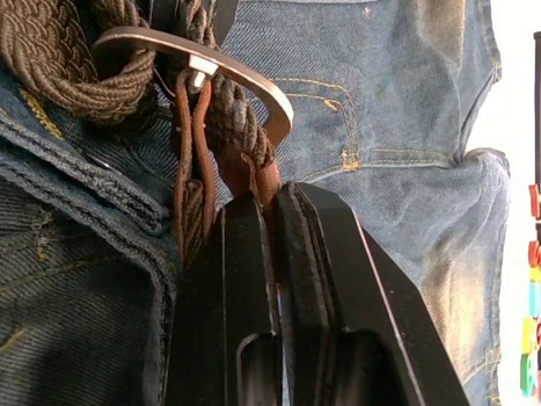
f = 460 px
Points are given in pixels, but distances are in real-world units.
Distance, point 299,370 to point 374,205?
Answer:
Roughly 18.1 cm
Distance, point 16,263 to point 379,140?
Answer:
Roughly 19.5 cm
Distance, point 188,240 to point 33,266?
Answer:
Roughly 3.9 cm
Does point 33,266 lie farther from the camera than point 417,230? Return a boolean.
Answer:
False
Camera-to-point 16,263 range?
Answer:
Roughly 9.3 cm
